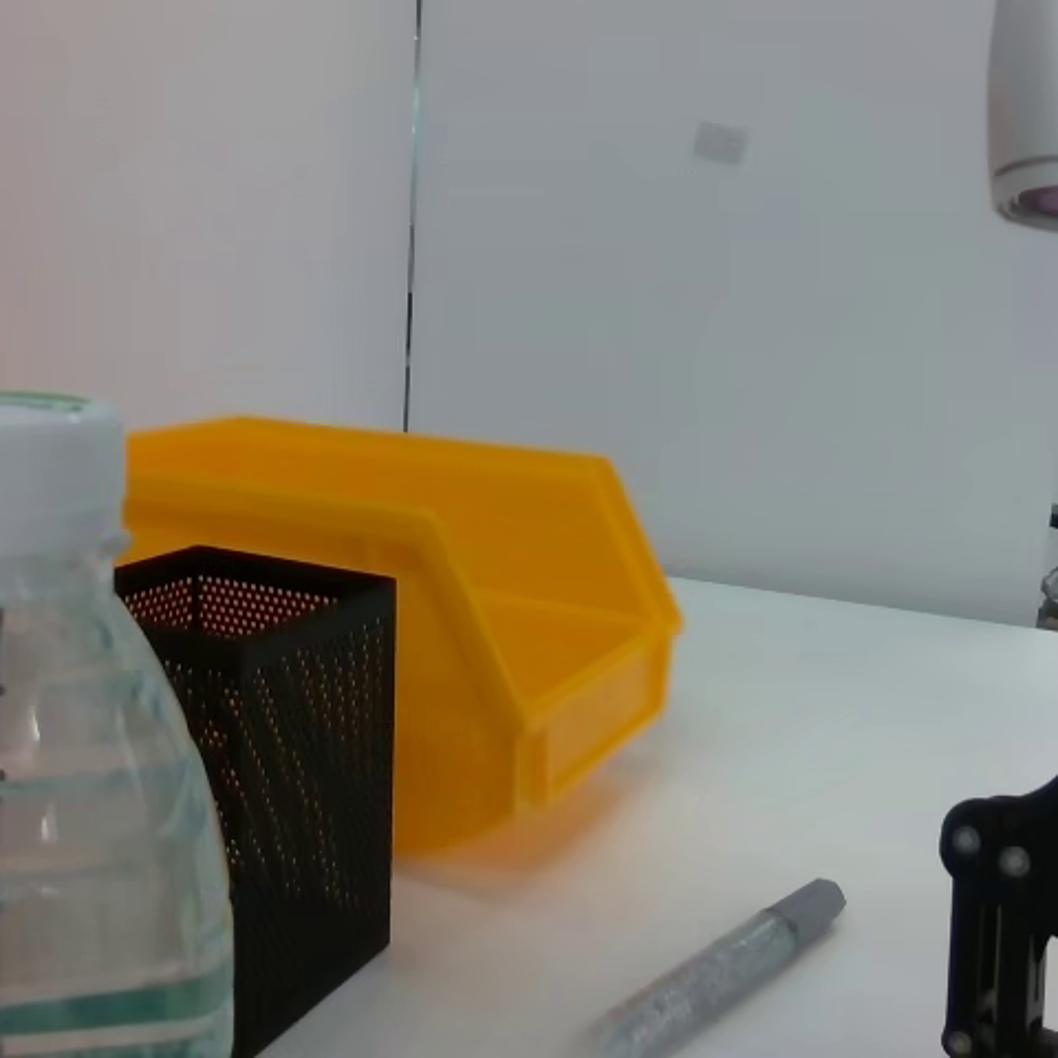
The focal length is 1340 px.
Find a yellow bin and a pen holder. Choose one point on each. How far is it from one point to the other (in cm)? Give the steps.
Yellow bin: at (470, 640), depth ~ 40.1 cm
Pen holder: at (281, 774), depth ~ 32.8 cm
Offset across the image ~ 5.5 cm
Depth offset = 40.1 - 32.8 = 7.3 cm
Distance = sqrt(offset across the image**2 + depth offset**2) = sqrt(5.5**2 + 7.3**2) = 9.1 cm
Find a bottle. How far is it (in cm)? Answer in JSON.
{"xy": [9, 774], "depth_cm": 16.7}
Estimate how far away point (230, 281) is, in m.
0.709
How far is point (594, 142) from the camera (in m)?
0.816
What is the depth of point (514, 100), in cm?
83.0
